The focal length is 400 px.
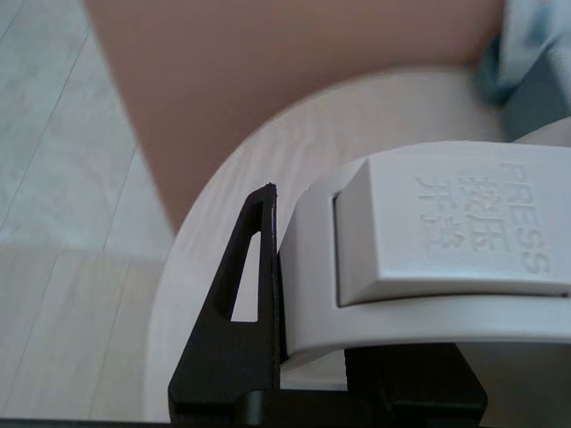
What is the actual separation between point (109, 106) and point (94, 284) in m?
0.649

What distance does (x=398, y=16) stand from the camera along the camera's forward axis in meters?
0.420

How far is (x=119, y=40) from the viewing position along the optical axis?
0.476 metres

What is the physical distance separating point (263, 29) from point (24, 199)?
1.070 m

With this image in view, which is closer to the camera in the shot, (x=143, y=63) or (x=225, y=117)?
(x=143, y=63)

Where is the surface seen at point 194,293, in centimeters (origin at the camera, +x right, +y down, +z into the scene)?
(-7.2, 6.4, 32.0)

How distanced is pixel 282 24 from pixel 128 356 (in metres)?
0.894

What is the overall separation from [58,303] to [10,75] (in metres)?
0.909

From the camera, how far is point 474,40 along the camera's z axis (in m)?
0.440

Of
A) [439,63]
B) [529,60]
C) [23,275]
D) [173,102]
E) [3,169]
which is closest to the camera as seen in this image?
[529,60]

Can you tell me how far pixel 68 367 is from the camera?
0.977 meters

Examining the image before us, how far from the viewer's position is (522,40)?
40.9 cm

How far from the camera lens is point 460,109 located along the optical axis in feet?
1.497

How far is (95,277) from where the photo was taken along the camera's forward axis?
3.579ft

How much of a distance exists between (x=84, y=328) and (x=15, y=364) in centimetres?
17.9

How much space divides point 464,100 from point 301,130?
19.8 centimetres

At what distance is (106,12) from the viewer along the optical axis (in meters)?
0.441

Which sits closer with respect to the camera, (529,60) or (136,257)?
(529,60)

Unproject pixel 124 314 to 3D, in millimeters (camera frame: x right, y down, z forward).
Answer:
(-427, 267, 1054)

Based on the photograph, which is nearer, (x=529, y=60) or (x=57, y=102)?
(x=529, y=60)

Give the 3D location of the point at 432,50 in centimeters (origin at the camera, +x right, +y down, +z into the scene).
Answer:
(16.5, -18.3, 45.6)

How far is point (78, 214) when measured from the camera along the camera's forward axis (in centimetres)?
117.8

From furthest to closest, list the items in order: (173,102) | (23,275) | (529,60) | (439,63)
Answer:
1. (23,275)
2. (173,102)
3. (439,63)
4. (529,60)
